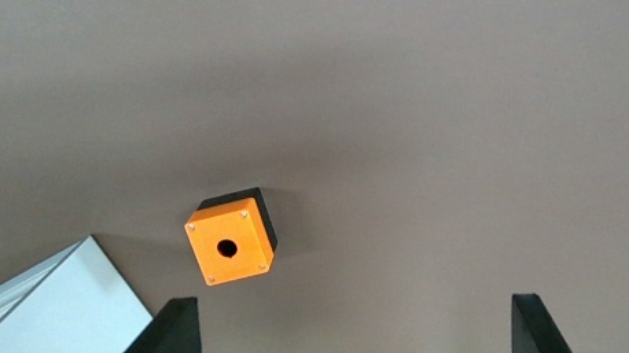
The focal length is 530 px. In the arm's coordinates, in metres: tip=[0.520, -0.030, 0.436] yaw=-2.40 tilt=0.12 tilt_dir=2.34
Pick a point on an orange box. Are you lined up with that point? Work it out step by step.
Orange box: at (230, 230)
Where the gripper would land: (375, 73)
Error right in the image ≈ -0.157 m
Error up in the image ≈ -0.158 m
Image right, in the arm's axes = (cos(yaw), sin(yaw)) = (cos(-2.40), sin(-2.40)) = (-0.737, -0.675)
Image up, in the arm's axes = (-sin(yaw), cos(yaw)) = (0.675, -0.737)
Move = error right × image right + error up × image up = -0.157 × (-0.737, -0.675) + (-0.158) × (0.675, -0.737) = (0.009, 0.222) m
Goal = tip + move = (0.520, -0.030) + (0.009, 0.222) = (0.529, 0.192) m
Distance to move = √(0.009² + 0.222²) = 0.222 m
Lined up (within 0.02 m)? 0.222 ≥ 0.02, so no
